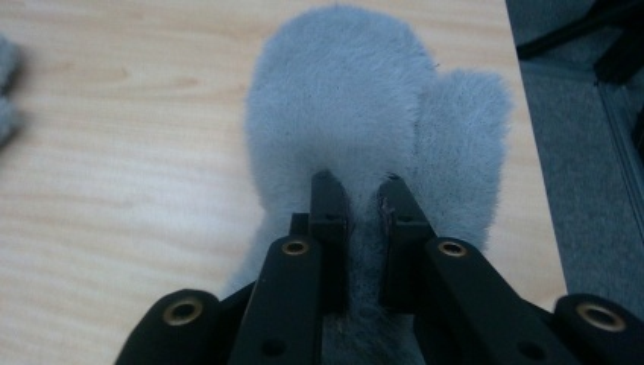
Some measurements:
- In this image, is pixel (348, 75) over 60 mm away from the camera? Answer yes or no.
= Yes
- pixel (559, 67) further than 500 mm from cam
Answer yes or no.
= Yes
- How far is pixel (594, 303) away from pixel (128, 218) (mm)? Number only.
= 192
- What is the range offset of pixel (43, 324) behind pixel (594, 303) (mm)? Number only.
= 94
